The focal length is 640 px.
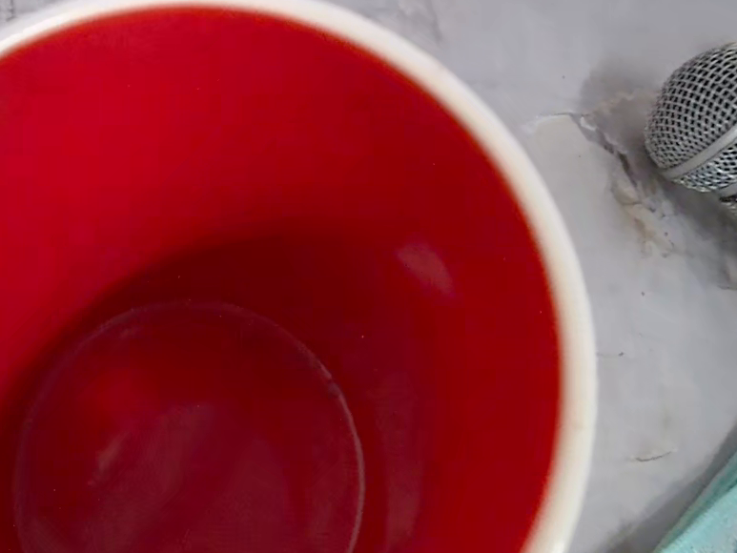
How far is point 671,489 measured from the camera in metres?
0.284

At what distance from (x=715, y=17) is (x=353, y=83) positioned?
368 millimetres

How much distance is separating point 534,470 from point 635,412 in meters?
0.242

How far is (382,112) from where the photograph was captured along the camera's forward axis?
8.5 cm

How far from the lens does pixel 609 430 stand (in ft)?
0.931

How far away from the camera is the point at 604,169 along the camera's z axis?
33.7 centimetres

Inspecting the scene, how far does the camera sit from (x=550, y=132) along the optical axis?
1.094ft

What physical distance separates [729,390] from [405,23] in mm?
199

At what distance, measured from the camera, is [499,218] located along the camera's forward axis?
3.17 inches

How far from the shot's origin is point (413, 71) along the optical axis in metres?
0.081

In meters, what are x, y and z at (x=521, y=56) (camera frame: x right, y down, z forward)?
(0.060, -0.087, 0.345)

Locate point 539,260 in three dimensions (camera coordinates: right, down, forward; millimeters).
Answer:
(16, -1, 76)

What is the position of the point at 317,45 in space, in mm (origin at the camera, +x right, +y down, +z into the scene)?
(-7, -24, 81)

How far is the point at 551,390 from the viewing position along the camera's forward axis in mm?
72

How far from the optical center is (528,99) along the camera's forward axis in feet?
1.104

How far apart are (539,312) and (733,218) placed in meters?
0.312
